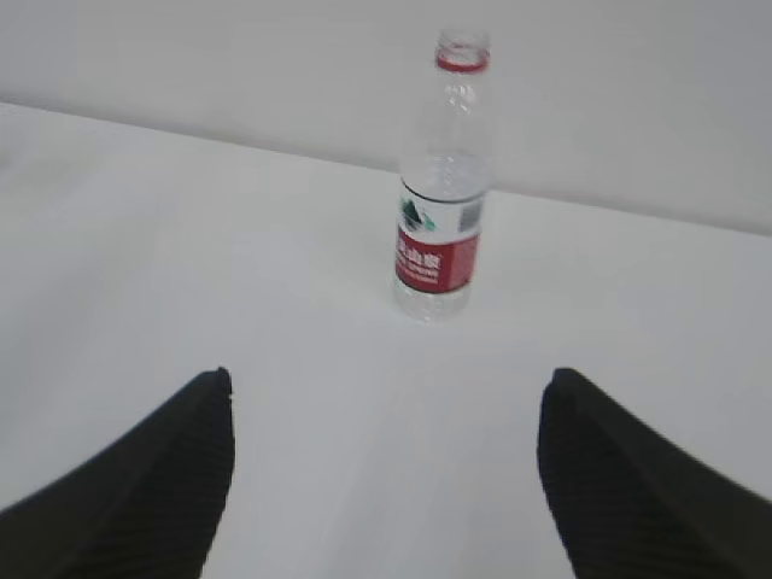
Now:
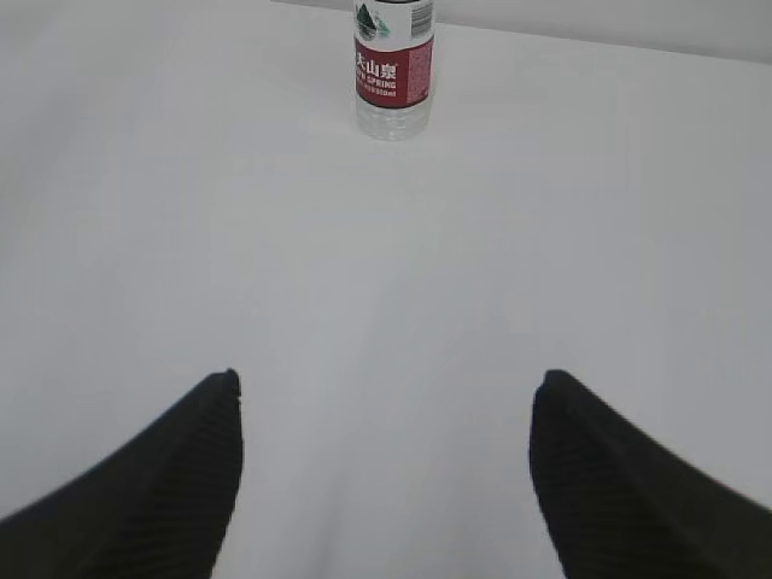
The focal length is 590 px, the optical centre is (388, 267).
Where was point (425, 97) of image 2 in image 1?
[467, 282]
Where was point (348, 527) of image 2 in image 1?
out of view
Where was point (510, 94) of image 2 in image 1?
[556, 273]
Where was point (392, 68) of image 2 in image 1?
[436, 258]
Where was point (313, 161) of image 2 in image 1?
[345, 342]
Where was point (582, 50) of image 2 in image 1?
[629, 225]
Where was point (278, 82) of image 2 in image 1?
[315, 248]
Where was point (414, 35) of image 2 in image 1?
[461, 230]
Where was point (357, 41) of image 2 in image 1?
[401, 230]
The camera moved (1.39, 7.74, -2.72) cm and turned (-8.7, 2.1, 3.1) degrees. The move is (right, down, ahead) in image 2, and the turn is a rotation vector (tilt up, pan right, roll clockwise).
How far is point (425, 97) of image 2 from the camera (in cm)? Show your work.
Same point in image 1: (467, 282)
Lens distortion: small
Without the rotation = (467, 282) rotated by (8.7, -2.1, -3.1) degrees = (444, 188)
Disparity in y = 188 - 97 = 91 px
Pixels from centre = 188 - 267 = -79 px
Depth = (focal length × move down - pixels from centre × move ahead) / disparity = (590 × 7.74 - (-79) × (-2.72)) / 91 = (4566.6 - 214.88) / 91 = 4351.72 / 91 = 47.8 cm
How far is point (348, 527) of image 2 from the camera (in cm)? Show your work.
Same point in image 1: out of view, so can't triangulate
Depth ≈ 31.0 cm
